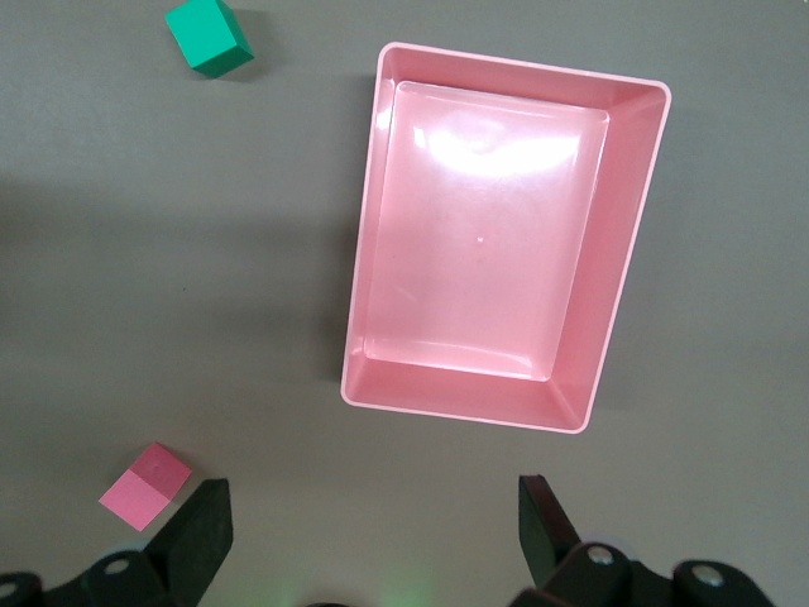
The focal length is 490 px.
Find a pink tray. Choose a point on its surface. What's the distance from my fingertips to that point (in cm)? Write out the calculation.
Where the fingertips would meet: pixel (375, 483), depth ≈ 16.4 cm
Pink tray: pixel (510, 171), depth ≈ 50.2 cm
Ahead = object depth − fingertip depth = 50.2 − 16.4 = 33.8 cm
Right of the fingertips ≈ 11.6 cm
Down from the fingertips ≈ -19.7 cm
Distance = √(ahead² + right² + down²) = √(33.8² + 11.6² + (-19.7)²) = 40.8 cm
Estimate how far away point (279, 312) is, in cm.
55.0
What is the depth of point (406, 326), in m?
0.550
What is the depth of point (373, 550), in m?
0.632
